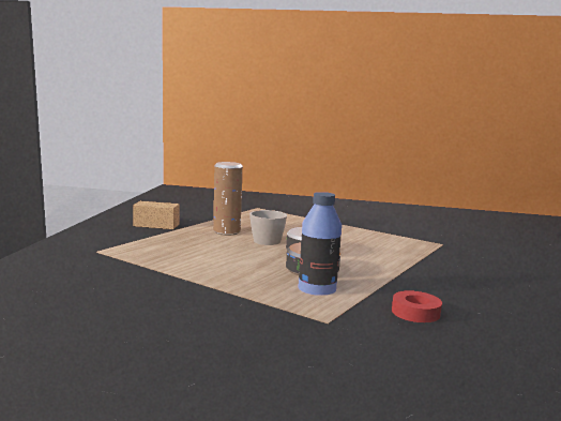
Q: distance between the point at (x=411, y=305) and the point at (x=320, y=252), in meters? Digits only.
0.14
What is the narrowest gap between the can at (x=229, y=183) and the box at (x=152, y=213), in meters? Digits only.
0.08
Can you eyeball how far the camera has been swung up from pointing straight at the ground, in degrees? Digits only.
77
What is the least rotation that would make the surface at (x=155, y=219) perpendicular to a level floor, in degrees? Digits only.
0
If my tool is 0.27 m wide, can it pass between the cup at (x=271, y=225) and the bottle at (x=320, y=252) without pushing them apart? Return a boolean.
false
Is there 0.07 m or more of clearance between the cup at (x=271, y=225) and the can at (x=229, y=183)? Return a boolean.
false
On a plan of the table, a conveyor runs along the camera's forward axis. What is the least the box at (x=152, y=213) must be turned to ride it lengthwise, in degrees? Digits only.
85
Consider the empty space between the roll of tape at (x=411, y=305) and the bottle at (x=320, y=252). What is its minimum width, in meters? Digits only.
0.09
